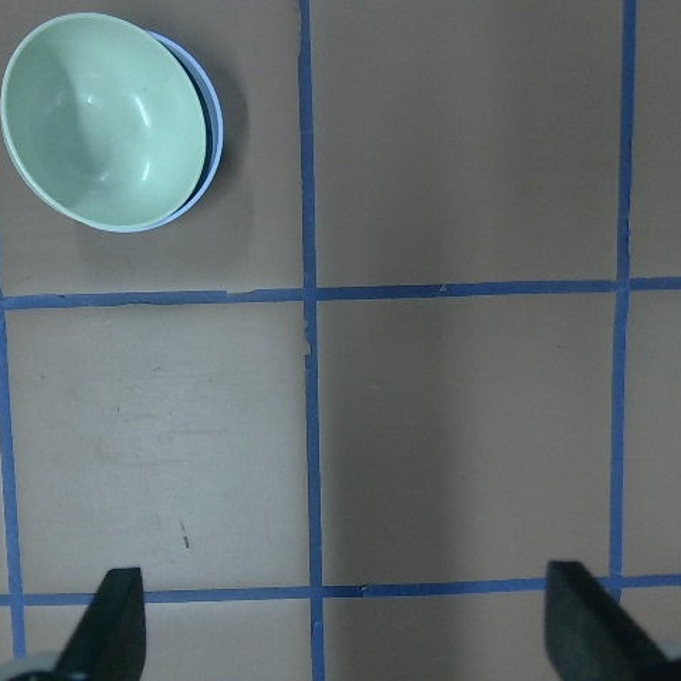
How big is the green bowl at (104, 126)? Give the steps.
Actual size ≈ 13.0 cm
Opposite edges: (59, 210), (147, 35)
Size in pixels = √((147 - 59)² + (210 - 35)²) = 196 px
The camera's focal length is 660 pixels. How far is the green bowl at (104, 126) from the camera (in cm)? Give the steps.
Depth = focal length × actual size / size in pixels = 660 × 13.0 / 196 = 43.8 cm
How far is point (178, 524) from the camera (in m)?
0.525
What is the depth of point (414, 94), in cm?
49.3
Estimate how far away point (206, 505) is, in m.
0.523
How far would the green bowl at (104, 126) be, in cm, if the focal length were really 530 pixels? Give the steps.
Depth = focal length × actual size / size in pixels = 530 × 13.0 / 196 = 35.2 cm
